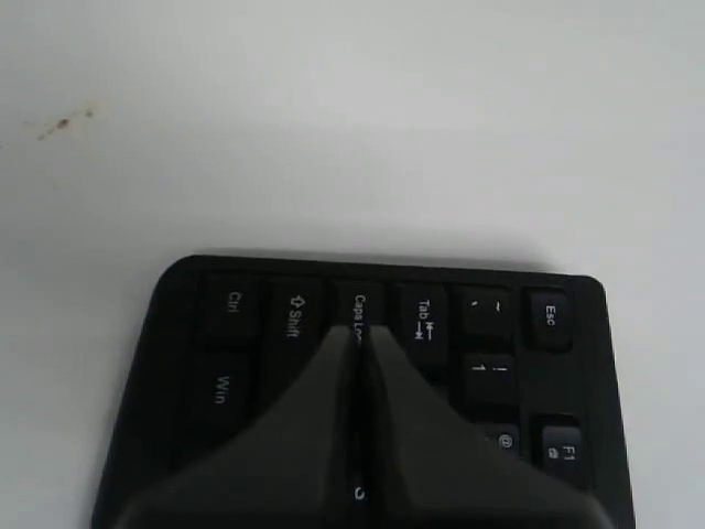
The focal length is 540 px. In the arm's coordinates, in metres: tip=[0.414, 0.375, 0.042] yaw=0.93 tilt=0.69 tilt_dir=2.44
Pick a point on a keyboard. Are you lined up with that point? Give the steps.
Keyboard: pixel (512, 346)
Spot straight below the gripper: (345, 404)
Gap right in the image ≈ 0.048 m
Gap up in the image ≈ 0.016 m
Image right, in the arm's axes = (cos(yaw), sin(yaw)) = (cos(0.93), sin(0.93)) = (0.598, 0.802)
Image up, in the arm's axes = (-sin(yaw), cos(yaw)) = (-0.802, 0.598)
Move = gap right × image right + gap up × image up = 0.048 × (0.598, 0.802) + 0.016 × (-0.802, 0.598) = (0.016, 0.048) m
Goal = tip + move = (0.414, 0.375) + (0.016, 0.048) = (0.430, 0.423) m
Length of the move = √(0.016² + 0.048²) = 0.051 m
Lined up (within 0.02 m)? 0.051 ≥ 0.02, so no
